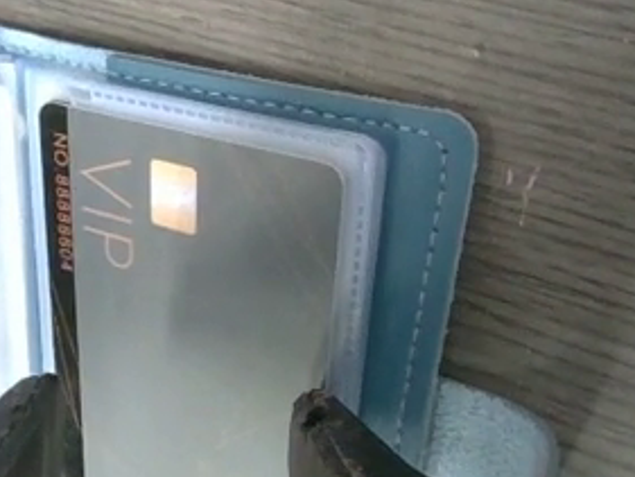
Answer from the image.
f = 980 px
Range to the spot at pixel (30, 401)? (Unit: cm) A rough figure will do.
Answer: around 13 centimeters
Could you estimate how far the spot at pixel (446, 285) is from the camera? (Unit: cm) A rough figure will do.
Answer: around 14 centimeters
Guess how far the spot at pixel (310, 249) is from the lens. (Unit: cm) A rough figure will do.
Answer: around 14 centimeters
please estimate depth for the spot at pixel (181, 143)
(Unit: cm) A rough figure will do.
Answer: around 14 centimeters
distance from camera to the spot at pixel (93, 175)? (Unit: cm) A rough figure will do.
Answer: around 15 centimeters
